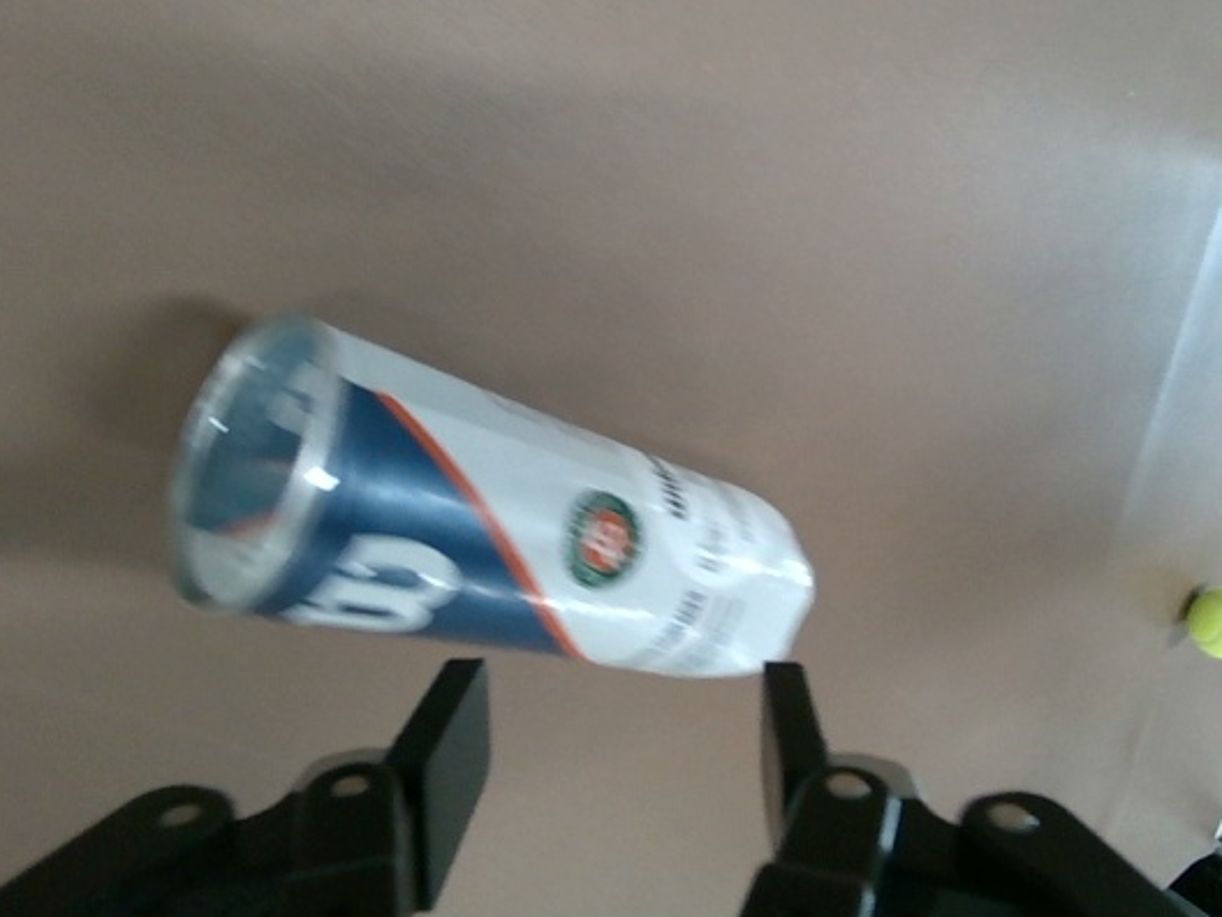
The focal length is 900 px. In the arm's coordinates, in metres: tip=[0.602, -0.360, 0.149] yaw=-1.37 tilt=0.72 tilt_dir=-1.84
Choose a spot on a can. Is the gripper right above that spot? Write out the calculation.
Can: at (489, 536)
Where the gripper would land: (431, 554)
Gap right in the image ≈ 0.016 m
Gap up in the image ≈ -0.001 m
Image right, in the arm's axes = (cos(yaw), sin(yaw)) = (cos(-1.37), sin(-1.37)) = (0.199, -0.980)
Image up, in the arm's axes = (-sin(yaw), cos(yaw)) = (0.980, 0.199)
Move = gap right × image right + gap up × image up = 0.016 × (0.199, -0.980) + (-0.001) × (0.980, 0.199) = (0.002, -0.016) m
Goal = tip + move = (0.602, -0.360) + (0.002, -0.016) = (0.604, -0.376) m
Length of the move = √(0.002² + (-0.016)²) = 0.016 m
Lined up (within 0.02 m)? 0.016 < 0.02, so yes
